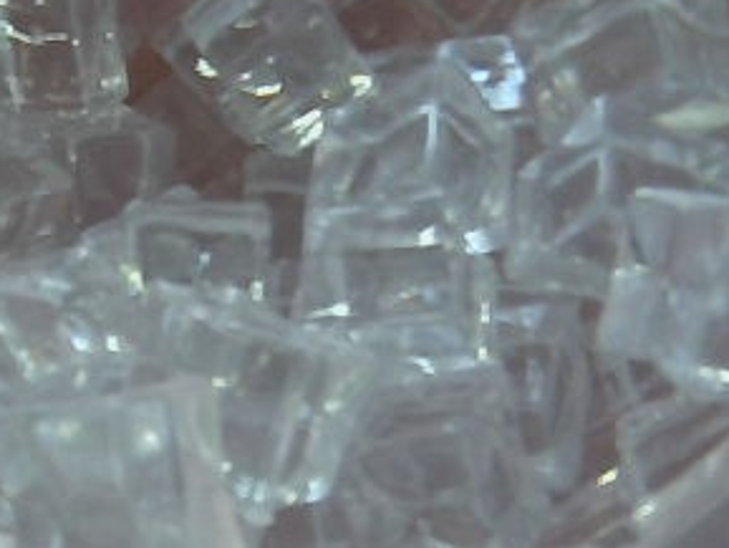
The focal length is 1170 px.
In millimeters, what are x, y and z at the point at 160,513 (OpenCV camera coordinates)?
(-23, 28, 133)

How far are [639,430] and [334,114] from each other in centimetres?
6.9

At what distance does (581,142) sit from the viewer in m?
0.175

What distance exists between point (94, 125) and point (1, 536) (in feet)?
0.292

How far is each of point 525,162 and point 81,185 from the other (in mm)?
72

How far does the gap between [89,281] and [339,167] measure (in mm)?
46

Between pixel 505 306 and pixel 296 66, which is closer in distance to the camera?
pixel 505 306

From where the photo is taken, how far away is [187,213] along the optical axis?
172mm

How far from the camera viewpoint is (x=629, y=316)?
0.162m

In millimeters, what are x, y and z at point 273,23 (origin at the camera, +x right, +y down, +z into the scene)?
(-15, -41, 201)

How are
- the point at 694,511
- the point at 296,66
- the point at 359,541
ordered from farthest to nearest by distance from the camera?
the point at 296,66 → the point at 359,541 → the point at 694,511

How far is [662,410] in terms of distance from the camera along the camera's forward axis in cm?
16.1

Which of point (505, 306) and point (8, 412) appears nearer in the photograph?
point (8, 412)

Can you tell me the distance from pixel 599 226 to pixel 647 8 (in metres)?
0.032

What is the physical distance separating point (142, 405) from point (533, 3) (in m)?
0.109

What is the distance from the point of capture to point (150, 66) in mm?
213

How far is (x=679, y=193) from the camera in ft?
0.535

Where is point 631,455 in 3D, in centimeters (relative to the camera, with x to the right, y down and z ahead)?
(3.5, 2.4, 16.1)

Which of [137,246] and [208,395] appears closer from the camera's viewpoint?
[208,395]

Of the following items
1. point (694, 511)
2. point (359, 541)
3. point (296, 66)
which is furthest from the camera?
point (296, 66)

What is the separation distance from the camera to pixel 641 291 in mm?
162

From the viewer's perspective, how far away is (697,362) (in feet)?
0.510

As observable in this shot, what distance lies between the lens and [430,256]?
6.70 inches
